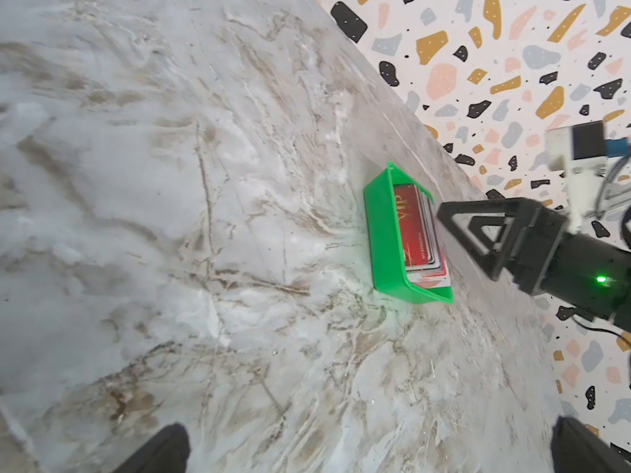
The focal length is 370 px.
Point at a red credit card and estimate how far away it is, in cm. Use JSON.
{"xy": [409, 209], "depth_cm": 39.2}
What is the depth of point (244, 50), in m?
0.325
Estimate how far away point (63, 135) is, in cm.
18.8
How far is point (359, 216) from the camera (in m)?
0.380
